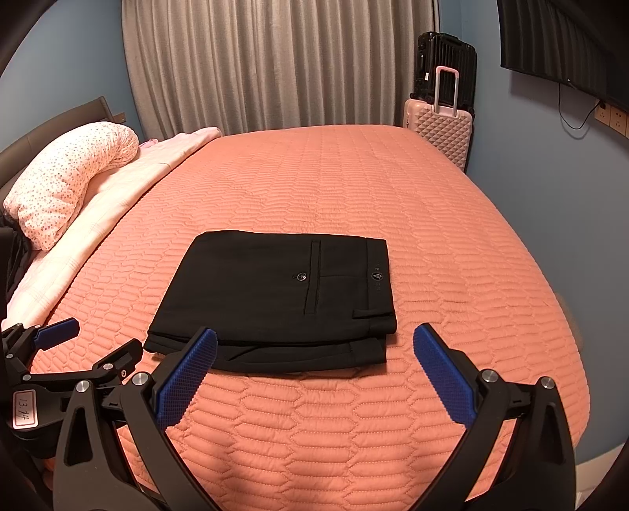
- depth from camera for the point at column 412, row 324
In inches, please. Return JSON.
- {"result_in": 12.1}
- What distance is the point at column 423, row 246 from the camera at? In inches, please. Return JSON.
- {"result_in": 16.7}
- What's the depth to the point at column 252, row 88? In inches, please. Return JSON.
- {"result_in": 54.0}
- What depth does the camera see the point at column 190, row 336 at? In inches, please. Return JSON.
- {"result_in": 10.8}
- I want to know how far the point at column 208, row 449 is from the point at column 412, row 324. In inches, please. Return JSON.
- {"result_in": 12.1}
